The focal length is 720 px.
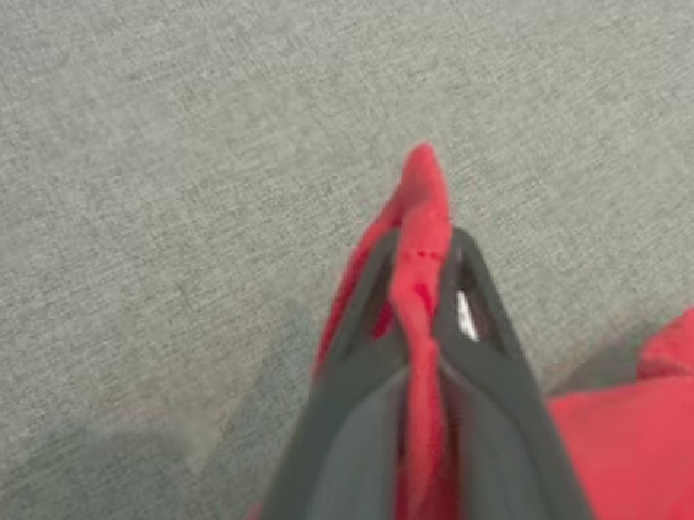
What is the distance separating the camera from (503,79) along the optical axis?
0.751ft

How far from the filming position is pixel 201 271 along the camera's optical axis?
0.189 m

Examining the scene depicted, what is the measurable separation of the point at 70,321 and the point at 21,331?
0.44 inches

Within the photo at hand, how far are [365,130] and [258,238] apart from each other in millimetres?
47

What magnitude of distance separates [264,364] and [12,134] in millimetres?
90

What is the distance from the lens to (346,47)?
0.723 ft

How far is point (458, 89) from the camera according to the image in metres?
0.224

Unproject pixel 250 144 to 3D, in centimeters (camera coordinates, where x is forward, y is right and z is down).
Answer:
(20.3, -2.7, -3.3)

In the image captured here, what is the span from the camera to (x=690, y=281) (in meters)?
0.223

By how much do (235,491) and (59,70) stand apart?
122mm

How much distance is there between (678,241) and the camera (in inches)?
8.92

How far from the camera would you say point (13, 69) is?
197mm

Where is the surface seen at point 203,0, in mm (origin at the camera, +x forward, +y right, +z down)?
(217, -44, -80)

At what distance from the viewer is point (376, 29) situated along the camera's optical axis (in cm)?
22.5

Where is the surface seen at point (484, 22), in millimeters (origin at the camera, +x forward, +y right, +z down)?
(235, 47, -81)

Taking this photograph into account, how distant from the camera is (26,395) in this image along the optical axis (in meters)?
0.173
